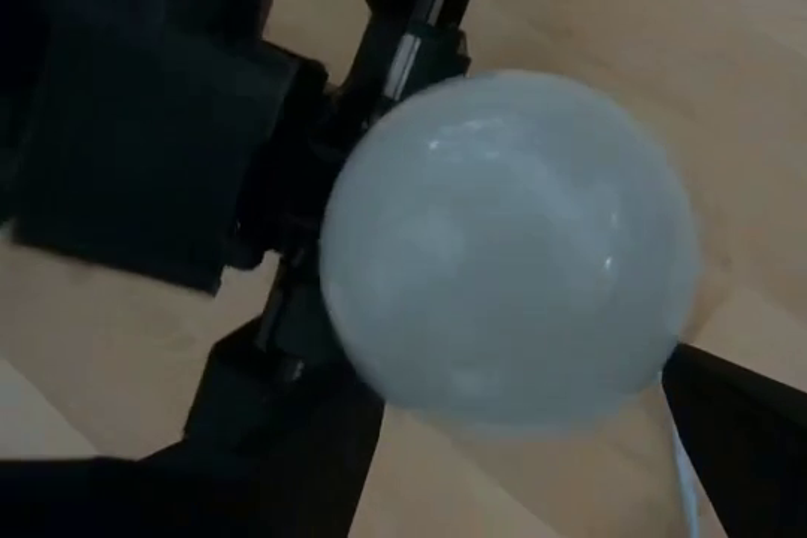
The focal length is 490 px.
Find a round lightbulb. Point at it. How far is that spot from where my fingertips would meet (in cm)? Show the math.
Where the fingertips would meet: at (525, 354), depth ~ 10.9 cm
Round lightbulb: at (510, 262), depth ~ 8.0 cm
Forward = object depth - fingertip depth = 8.0 - 10.9 = -2.9 cm
Right of the fingertips ~ -0.5 cm
Down from the fingertips ~ -2.0 cm
Total distance = sqrt(forward**2 + right**2 + down**2) = sqrt((-2.9)**2 + (-0.5)**2 + (-2.0)**2) = 3.6 cm
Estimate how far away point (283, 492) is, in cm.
6.1
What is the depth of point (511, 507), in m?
0.212
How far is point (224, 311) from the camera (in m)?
0.246
